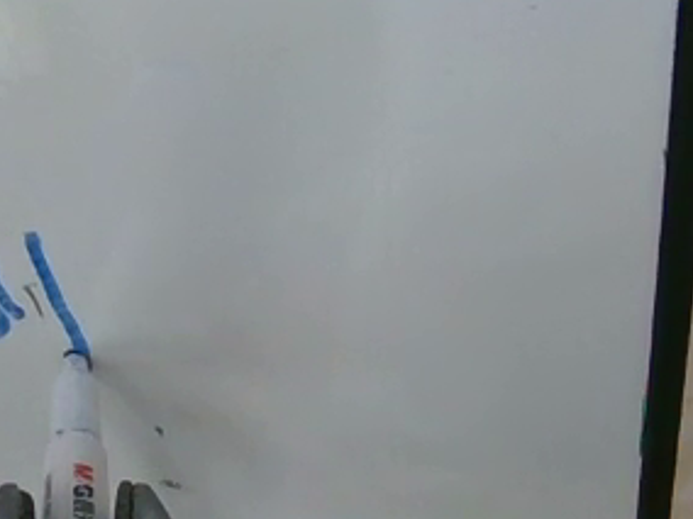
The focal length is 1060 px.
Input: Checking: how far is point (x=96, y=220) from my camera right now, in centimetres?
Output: roughly 17.3 cm
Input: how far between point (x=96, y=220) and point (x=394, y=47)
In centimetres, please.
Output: roughly 5.4 cm
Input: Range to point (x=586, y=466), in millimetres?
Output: roughly 201 mm
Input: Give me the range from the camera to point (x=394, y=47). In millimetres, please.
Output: roughly 161 mm
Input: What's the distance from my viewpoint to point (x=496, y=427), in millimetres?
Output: roughly 196 mm
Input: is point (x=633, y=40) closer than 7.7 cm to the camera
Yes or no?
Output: no
